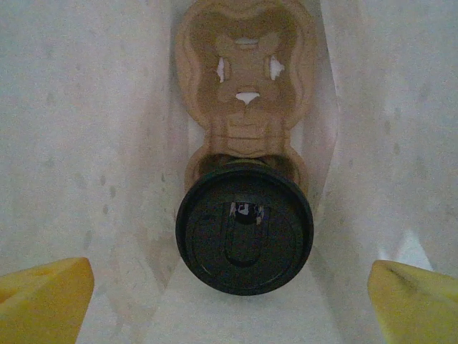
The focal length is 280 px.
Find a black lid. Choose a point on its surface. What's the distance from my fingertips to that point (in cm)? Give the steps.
Where the fingertips would meet: at (231, 272), depth ≈ 9.4 cm
Black lid: at (245, 221), depth ≈ 16.5 cm
Forward = object depth − fingertip depth = 16.5 − 9.4 = 7.1 cm
Right of the fingertips ≈ 0.9 cm
Down from the fingertips ≈ -0.4 cm
Total distance = √(forward² + right² + down²) = √(7.1² + 0.9² + (-0.4)²) = 7.2 cm
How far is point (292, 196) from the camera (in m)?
0.166
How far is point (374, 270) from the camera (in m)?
0.092
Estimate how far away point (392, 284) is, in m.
0.083
